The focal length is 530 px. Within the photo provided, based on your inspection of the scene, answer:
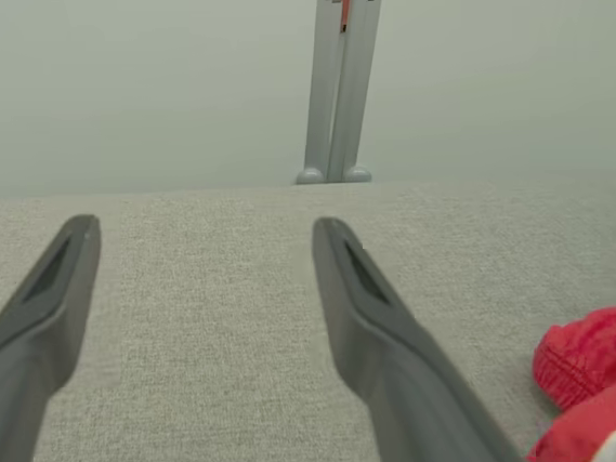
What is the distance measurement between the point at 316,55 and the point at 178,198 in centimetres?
35.7

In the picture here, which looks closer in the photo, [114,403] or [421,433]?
[421,433]

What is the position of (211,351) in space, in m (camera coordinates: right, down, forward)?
(-0.048, 0.061, 0.267)

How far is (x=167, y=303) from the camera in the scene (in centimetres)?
29.2

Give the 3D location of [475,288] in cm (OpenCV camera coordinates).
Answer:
(9.3, 3.2, 33.4)

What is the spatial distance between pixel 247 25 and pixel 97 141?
24.7 centimetres

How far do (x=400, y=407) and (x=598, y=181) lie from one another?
1.570 feet

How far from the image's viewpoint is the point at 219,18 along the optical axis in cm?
63.0

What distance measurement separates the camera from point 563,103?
0.803 meters

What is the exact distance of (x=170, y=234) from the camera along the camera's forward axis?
0.358 metres

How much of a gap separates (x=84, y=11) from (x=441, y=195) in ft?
1.489

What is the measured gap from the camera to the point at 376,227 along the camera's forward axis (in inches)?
15.30

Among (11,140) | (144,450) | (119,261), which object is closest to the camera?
(144,450)

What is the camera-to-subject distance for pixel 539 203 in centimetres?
44.5

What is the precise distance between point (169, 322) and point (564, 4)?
678 mm

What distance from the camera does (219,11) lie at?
62.5 cm

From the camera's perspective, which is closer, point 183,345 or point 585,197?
point 183,345

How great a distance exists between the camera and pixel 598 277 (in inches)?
14.02

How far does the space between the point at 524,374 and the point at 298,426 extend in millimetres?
113

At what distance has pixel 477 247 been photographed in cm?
37.5

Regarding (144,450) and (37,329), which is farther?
(144,450)

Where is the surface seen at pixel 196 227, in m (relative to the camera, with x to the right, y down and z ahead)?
(-0.078, -0.002, 0.370)

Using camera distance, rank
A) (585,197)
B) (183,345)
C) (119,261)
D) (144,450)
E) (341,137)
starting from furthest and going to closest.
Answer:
(341,137)
(585,197)
(119,261)
(183,345)
(144,450)
